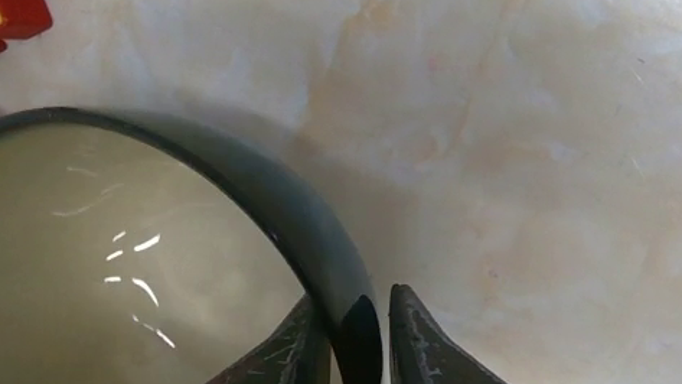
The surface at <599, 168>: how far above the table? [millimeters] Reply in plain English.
Relative to the table, the height of the surface at <599, 168> is 0 millimetres.

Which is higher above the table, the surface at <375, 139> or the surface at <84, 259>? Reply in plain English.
Of the surface at <375, 139> and the surface at <84, 259>, the surface at <84, 259> is higher.

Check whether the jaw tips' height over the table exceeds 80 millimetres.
No.

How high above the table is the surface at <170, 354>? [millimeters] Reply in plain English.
Measured up from the table, the surface at <170, 354> is at 19 millimetres.

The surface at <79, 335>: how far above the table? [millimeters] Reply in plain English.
The surface at <79, 335> is 36 millimetres above the table.

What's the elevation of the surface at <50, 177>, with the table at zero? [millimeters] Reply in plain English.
Relative to the table, the height of the surface at <50, 177> is 43 millimetres.

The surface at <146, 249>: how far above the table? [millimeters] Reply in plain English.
Measured up from the table, the surface at <146, 249> is at 17 millimetres.

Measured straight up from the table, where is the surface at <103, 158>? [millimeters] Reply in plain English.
Measured up from the table, the surface at <103, 158> is at 37 millimetres.

